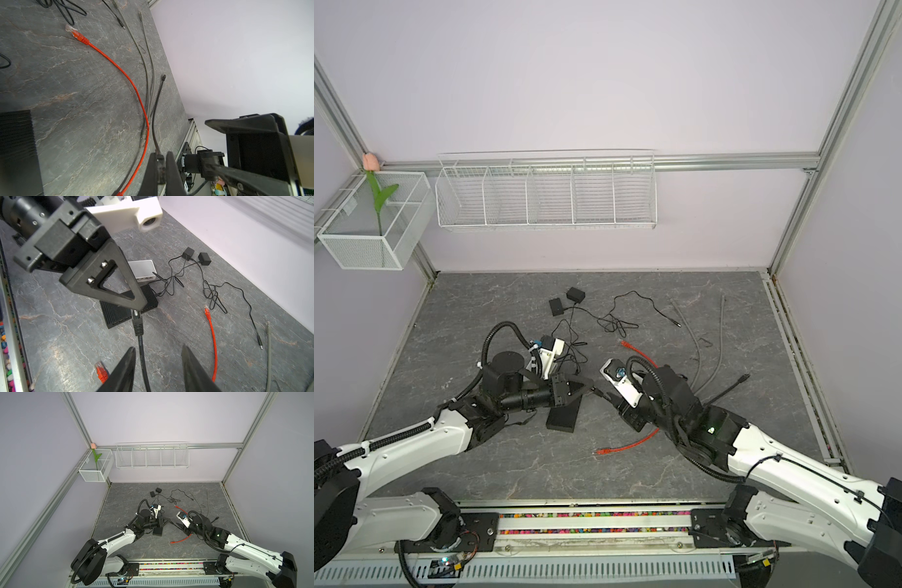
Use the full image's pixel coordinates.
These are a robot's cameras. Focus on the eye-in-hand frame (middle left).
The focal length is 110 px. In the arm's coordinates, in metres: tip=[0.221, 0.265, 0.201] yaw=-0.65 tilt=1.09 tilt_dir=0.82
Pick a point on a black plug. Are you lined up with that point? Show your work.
Black plug: at (138, 325)
Spot straight below the gripper: (142, 365)
Error right in the image: about -0.018 m
Error up in the image: about 0.034 m
Image right, in the arm's axes = (cos(yaw), sin(yaw)) = (cos(-0.65), sin(-0.65)) = (0.796, -0.605)
Image up, in the arm's axes = (-sin(yaw), cos(yaw)) = (0.605, 0.796)
Move = error right * image right + error up * image up = -0.018 * (0.796, -0.605) + 0.034 * (0.605, 0.796) = (0.006, 0.038) m
New position = tip + move = (0.221, 0.265) + (0.006, 0.038) = (0.227, 0.303) m
Distance to move = sqrt(0.006^2 + 0.038^2) = 0.038 m
Lined up (within 0.02 m)? 0.038 >= 0.02, so no
